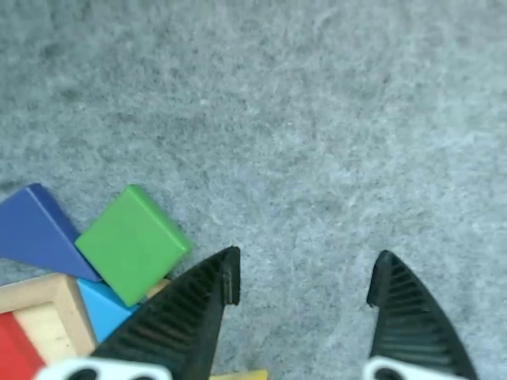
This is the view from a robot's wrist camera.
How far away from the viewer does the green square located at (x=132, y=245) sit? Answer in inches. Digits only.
5.5
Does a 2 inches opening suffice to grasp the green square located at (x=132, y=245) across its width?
Yes.
